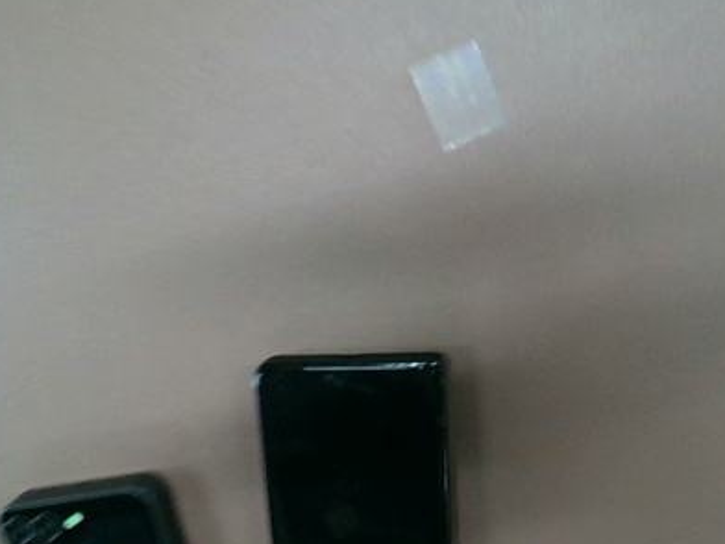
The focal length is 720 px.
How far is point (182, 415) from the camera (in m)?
0.29
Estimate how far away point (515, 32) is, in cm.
23.6
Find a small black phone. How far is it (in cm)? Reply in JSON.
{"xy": [352, 422], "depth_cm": 26.3}
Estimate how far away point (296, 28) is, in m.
0.24
